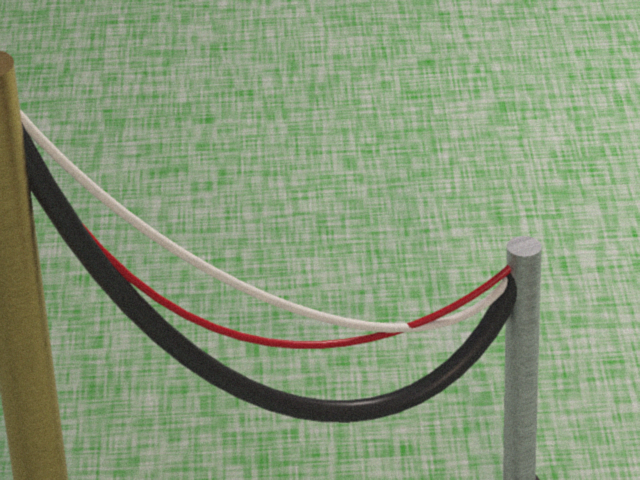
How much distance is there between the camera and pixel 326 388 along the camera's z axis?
1485 mm

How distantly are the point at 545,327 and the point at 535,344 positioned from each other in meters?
0.253

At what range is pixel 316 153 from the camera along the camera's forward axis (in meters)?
1.712

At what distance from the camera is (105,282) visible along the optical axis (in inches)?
44.43

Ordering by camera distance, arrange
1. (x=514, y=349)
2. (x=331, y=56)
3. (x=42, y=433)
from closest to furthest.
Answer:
1. (x=42, y=433)
2. (x=514, y=349)
3. (x=331, y=56)

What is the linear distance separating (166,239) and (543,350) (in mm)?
441

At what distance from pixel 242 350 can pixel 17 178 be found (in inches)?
18.72

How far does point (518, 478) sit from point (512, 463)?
0.011 m

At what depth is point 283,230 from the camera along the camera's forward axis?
64.25 inches

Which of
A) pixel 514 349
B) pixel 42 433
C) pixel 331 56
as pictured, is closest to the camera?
pixel 42 433

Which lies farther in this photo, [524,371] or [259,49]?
[259,49]

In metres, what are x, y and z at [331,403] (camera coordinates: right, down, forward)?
(0.006, 0.089, 1.245)

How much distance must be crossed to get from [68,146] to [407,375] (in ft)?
1.246

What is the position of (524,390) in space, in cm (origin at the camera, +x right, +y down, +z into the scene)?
(11.6, 8.5, 129.4)

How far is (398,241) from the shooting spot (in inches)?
63.62

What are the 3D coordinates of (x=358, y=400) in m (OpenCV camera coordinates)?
(0.021, 0.088, 1.255)

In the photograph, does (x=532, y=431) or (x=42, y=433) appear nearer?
(x=42, y=433)

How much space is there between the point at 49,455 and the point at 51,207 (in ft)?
0.472

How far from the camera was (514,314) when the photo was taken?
4.148 feet

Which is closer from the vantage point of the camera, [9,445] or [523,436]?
[9,445]

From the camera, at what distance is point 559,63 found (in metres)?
1.806

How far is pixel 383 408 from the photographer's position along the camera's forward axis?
1258mm

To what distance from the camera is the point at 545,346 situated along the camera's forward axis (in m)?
1.513
